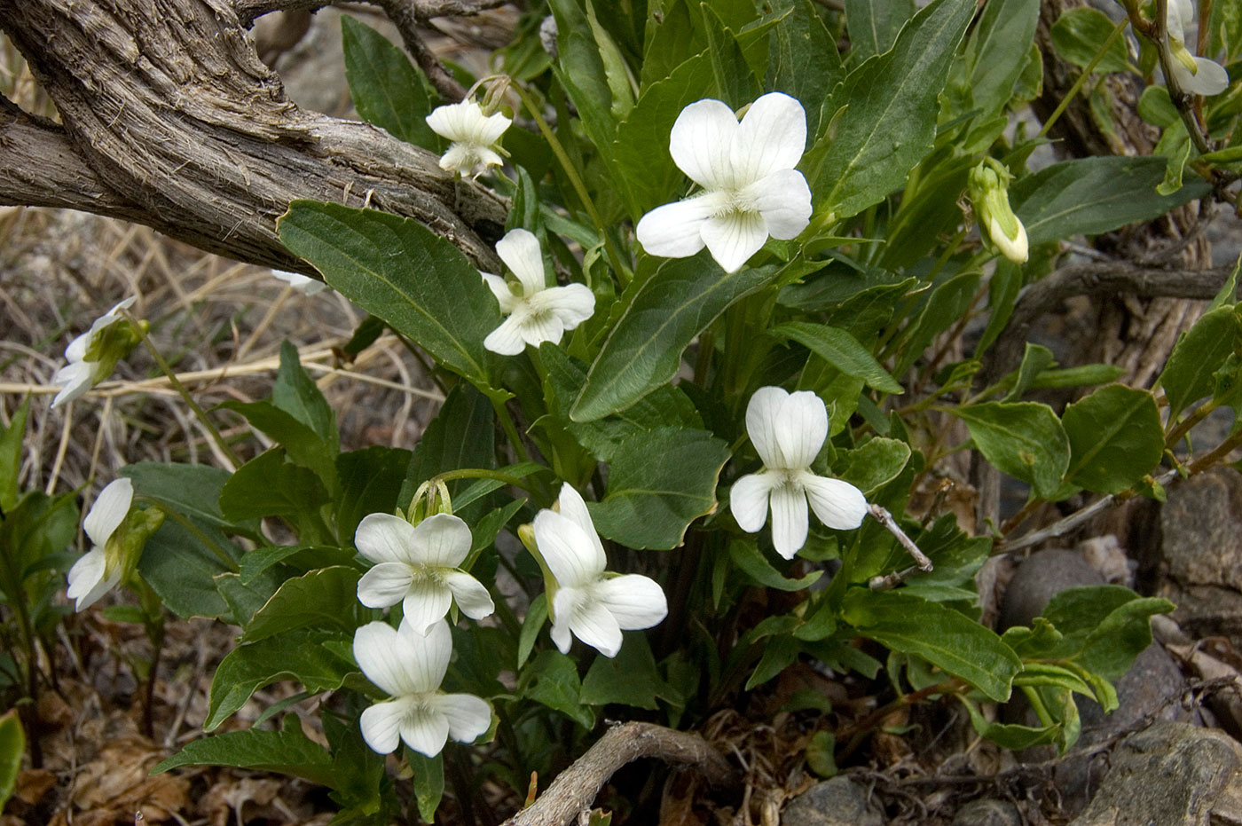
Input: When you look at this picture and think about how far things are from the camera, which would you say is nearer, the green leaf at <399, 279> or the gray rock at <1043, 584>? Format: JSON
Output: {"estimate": "green leaf"}
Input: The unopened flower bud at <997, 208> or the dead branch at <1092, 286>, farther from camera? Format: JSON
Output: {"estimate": "dead branch"}
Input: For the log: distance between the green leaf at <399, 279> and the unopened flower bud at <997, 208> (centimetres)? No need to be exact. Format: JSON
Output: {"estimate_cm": 8}
